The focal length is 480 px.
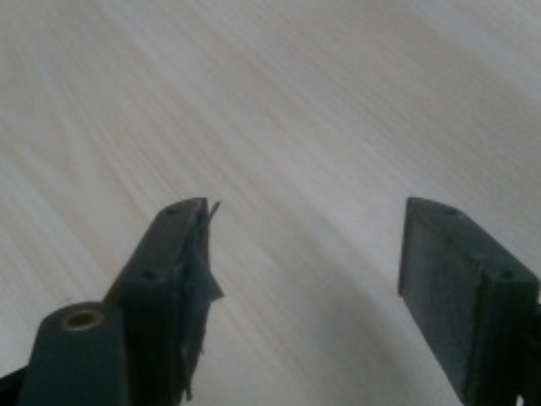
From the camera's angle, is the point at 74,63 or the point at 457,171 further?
the point at 74,63

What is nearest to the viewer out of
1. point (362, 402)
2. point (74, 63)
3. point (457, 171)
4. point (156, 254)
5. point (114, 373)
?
point (114, 373)

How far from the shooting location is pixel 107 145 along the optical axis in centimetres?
16.8

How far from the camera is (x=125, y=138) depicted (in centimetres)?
16.8

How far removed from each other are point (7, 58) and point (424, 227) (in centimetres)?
17.2

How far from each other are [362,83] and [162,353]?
0.123m

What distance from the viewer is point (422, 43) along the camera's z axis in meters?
0.170

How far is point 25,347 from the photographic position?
0.480 feet

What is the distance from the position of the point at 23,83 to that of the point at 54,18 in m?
0.030

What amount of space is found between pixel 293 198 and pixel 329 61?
5.3 centimetres

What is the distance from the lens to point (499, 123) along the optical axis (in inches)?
6.18

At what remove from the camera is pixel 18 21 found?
0.191 meters

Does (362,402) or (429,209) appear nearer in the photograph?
(429,209)

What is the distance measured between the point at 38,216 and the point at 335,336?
105 mm

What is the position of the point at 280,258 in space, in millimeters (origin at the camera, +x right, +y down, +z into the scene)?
(3, 17, 148)

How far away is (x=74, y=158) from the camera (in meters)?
0.167

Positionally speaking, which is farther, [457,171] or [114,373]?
[457,171]

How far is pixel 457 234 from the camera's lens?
8.4cm

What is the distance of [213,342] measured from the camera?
142 mm

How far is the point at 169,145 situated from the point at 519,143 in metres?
0.115

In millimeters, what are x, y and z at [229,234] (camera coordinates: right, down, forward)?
(-13, 10, 153)

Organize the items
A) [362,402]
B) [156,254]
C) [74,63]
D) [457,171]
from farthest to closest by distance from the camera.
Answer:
[74,63]
[457,171]
[362,402]
[156,254]

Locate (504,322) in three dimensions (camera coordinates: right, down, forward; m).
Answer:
(0.035, 0.018, 0.071)
